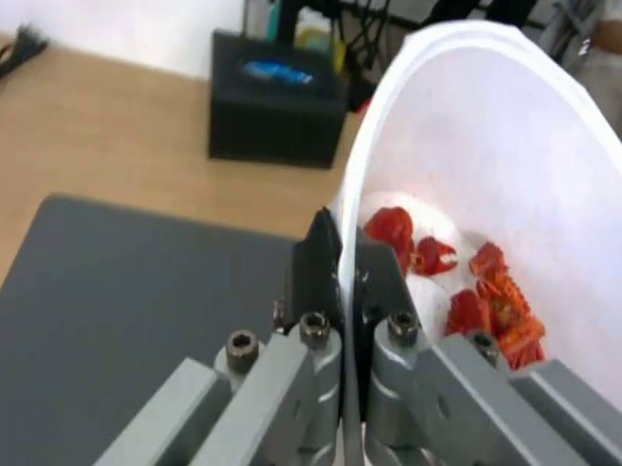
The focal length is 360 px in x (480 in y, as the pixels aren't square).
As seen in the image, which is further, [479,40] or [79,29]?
[79,29]

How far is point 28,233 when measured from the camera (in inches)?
16.17

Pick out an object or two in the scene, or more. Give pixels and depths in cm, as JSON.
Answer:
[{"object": "bowl", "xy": [525, 154], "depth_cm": 21.2}, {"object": "black box", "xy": [275, 101], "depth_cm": 51.4}]

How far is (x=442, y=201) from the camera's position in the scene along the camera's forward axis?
23.3 cm

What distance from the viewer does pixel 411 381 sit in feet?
0.303

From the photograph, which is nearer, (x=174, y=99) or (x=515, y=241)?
(x=515, y=241)

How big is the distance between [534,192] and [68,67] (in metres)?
0.672

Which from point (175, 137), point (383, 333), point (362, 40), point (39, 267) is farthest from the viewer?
point (362, 40)

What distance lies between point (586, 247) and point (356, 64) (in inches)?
79.79

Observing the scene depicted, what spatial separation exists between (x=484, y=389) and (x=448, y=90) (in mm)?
147

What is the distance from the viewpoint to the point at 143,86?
60.0cm

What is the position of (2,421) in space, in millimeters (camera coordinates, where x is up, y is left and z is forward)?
(-130, 283, 314)

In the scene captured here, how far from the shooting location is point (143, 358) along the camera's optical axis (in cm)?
37.4

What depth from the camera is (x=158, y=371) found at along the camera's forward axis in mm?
372

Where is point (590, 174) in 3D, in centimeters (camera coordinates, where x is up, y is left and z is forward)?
(2.4, -15.5, 20.2)

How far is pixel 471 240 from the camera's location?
0.238m

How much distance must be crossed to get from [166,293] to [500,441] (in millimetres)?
409

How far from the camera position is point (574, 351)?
21.7cm
